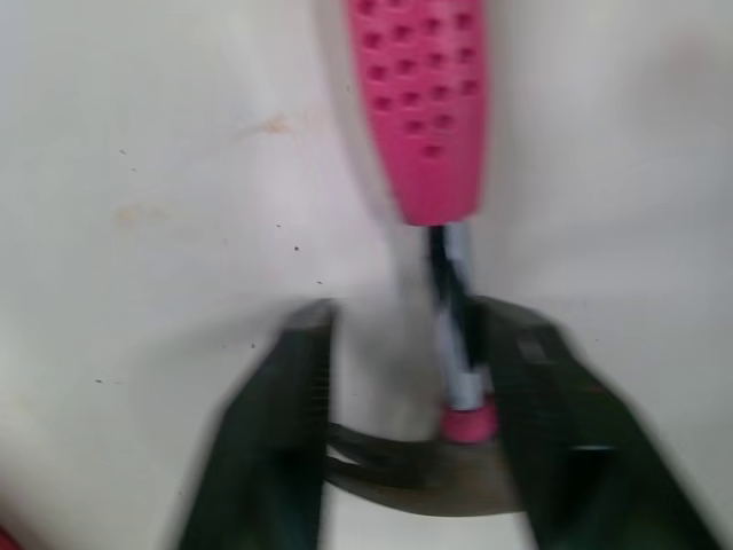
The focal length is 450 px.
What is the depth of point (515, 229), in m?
0.089
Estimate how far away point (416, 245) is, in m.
0.092
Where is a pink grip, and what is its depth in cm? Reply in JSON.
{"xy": [418, 48], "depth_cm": 6.6}
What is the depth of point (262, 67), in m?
0.078
